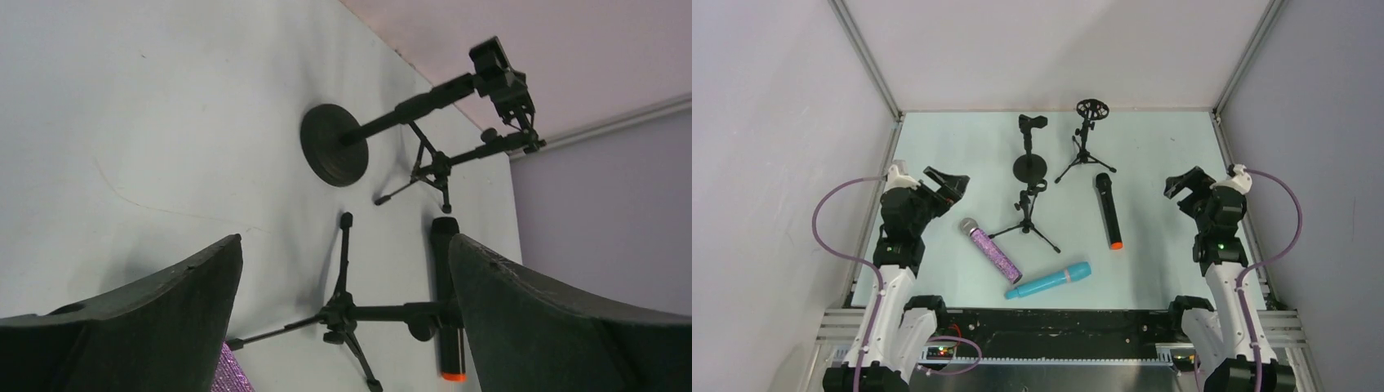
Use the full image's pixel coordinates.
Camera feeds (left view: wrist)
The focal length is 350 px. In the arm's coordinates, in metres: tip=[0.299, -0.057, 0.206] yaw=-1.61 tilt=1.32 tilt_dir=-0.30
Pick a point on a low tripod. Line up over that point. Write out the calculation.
Low tripod: at (343, 310)
Where the gripper would land: (174, 279)
Offset right in the picture ~ 0.151 m
Offset up in the picture ~ -0.022 m
Picture right, in the arm's axes = (cos(yaw), sin(yaw)) = (cos(-1.61), sin(-1.61)) = (-0.039, -0.999)
Picture up, in the arm's axes = (-sin(yaw), cos(yaw)) = (0.999, -0.039)
Move = offset right * picture right + offset up * picture up = 0.151 * (-0.039, -0.999) + (-0.022) * (0.999, -0.039) = (-0.028, -0.150) m
Target = tip + move = (0.299, -0.057) + (-0.028, -0.150) = (0.271, -0.207) m
Distance to move = sqrt((-0.028)**2 + (-0.150)**2) = 0.153 m
Lined up already (within 0.02 m)? 0.153 >= 0.02, so no
